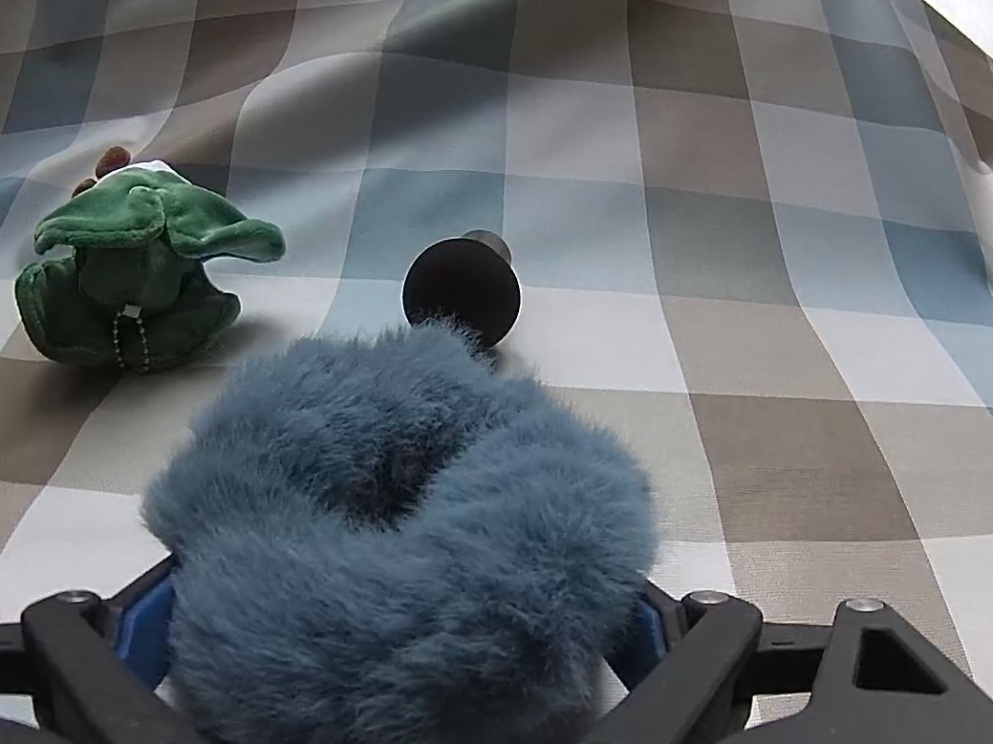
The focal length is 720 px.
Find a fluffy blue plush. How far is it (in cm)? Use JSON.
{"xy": [413, 552], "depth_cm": 10.6}
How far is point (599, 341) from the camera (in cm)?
23.9
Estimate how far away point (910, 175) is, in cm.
28.4
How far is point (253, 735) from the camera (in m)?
0.096
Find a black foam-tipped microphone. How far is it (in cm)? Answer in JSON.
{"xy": [465, 281], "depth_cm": 22.0}
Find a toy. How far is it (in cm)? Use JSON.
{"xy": [131, 298], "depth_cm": 22.3}
